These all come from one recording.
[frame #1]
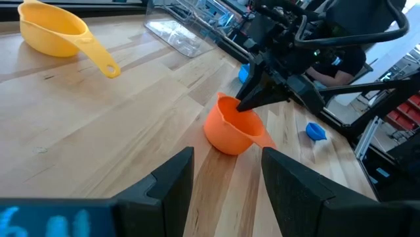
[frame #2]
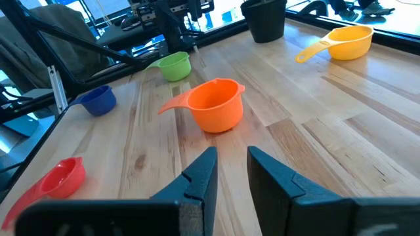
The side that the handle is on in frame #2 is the right.
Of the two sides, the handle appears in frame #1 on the left.
